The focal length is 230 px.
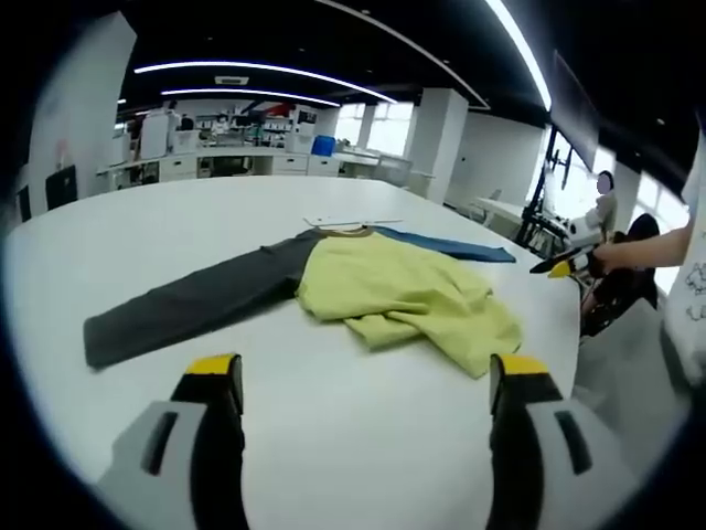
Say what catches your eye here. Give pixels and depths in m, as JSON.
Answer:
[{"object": "blue sleeve", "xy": [457, 245], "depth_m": 0.581}, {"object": "white table", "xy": [331, 441], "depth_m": 0.140}, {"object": "dark grey sleeve", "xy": [188, 309], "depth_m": 0.211}]

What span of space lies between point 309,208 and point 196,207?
316 mm

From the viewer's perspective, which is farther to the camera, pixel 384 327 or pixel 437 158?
pixel 437 158

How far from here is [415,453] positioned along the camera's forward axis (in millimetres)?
138

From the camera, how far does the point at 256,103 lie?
4.998 metres

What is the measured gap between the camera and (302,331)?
0.240 metres

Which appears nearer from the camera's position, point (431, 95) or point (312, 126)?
point (312, 126)

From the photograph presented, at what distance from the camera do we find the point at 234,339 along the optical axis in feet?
0.669

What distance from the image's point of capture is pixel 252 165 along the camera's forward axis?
2.800 meters

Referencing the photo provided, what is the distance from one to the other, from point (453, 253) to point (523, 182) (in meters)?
4.986

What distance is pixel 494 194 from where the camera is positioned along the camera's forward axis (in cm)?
315.8

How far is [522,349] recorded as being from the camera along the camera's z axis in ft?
0.884

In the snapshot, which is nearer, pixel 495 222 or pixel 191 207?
pixel 191 207

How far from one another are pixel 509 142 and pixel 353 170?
12.245 ft

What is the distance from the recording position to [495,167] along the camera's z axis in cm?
433.5

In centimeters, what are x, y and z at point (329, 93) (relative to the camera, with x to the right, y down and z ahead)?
(-101.8, -491.6, 560.6)

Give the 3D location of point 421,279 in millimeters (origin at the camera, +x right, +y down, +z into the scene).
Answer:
(97, 34, 380)

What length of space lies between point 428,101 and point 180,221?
5065mm
